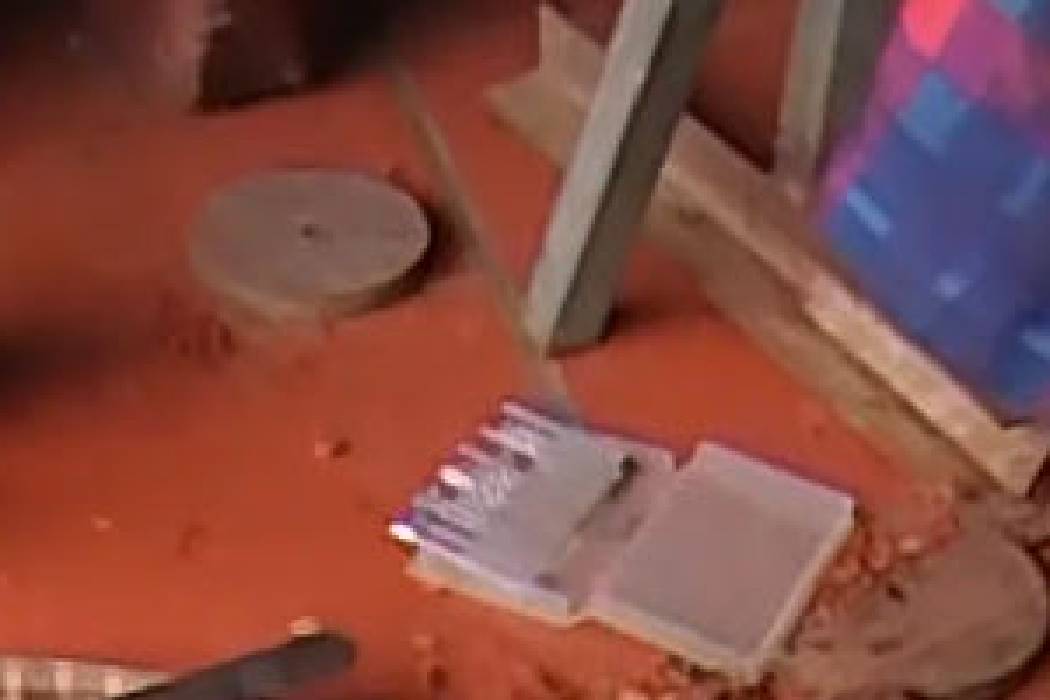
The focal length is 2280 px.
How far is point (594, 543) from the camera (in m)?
0.785
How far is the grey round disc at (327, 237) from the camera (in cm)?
94.4
